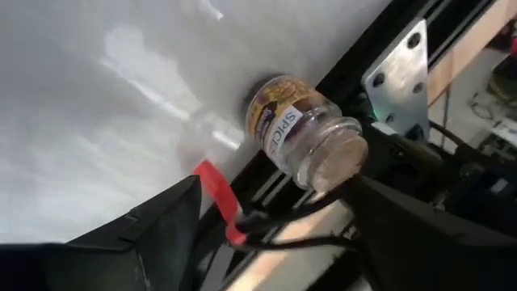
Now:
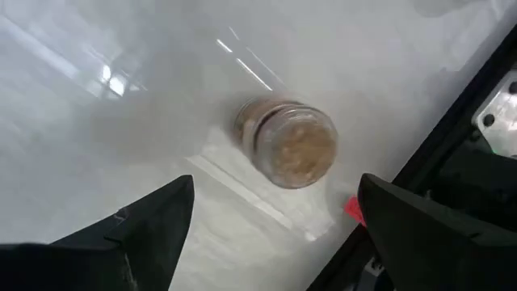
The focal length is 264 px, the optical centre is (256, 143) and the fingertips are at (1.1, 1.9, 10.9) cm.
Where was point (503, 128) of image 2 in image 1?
[391, 86]
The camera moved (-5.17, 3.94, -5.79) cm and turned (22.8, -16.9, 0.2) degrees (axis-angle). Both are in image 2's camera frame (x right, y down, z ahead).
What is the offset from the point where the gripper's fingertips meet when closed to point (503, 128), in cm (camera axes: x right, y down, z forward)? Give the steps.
Match in image 1: (391, 86)
Lens distortion: small
With the camera's turn undone = (391, 86) rotated by (-22.8, 16.9, -0.2) degrees = (509, 192)
Shift in y = 192 - 128 = 64 px
Pixels from centre = 192 - 143 = 49 px
Depth = (focal length × move down - pixels from centre × move ahead) / shift = (264 × 3.94 - 49 × (-5.79)) / 64 = (1040.16 - (-283.71)) / 64 = 1323.87 / 64 = 20.7 cm
Right of the camera ≈ 19.7 cm
Down from the camera ≈ -1.2 cm
Offset = (right, down, depth) - fingertips = (19.7, -1.2, 20.7) - (1.1, 1.9, 10.9) = (18.6, -3.1, 9.8) cm
Between the fingers? no
